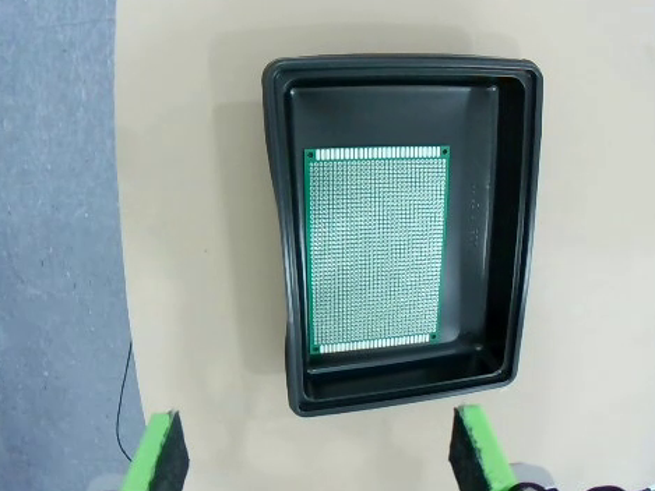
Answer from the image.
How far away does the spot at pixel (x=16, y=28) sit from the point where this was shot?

91.6 cm.

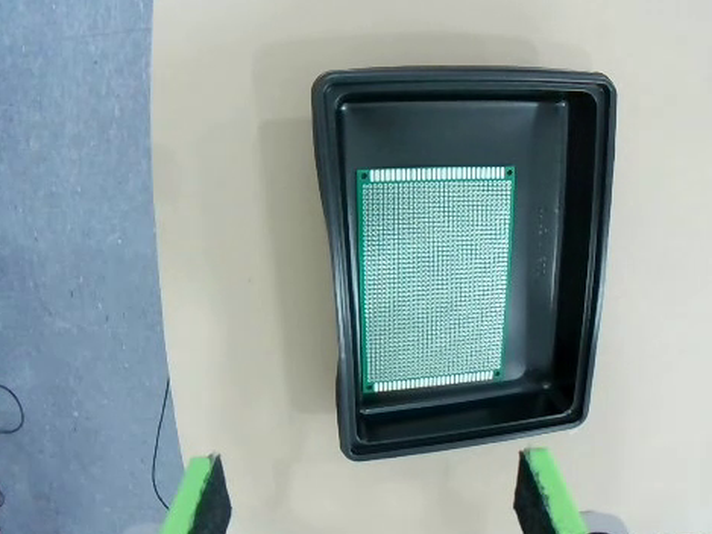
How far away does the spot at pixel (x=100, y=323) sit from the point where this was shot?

114.8 cm.

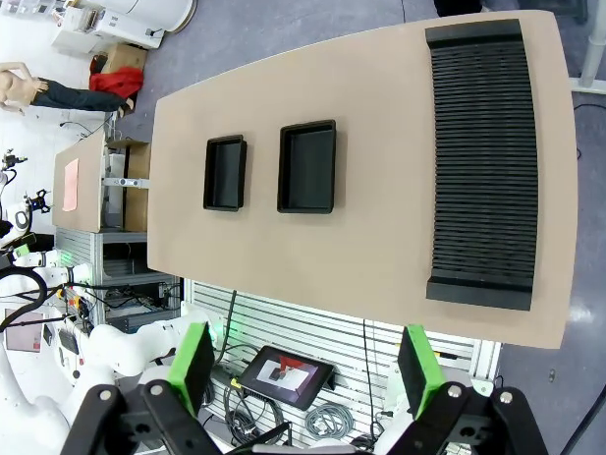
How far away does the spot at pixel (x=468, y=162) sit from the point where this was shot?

53.4 cm.

